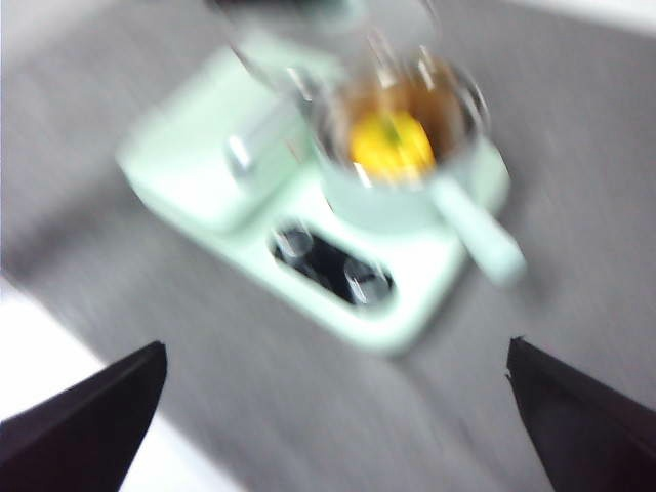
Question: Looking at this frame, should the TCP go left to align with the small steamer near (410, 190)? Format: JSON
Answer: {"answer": false}

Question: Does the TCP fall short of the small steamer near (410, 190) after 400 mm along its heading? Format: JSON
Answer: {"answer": false}

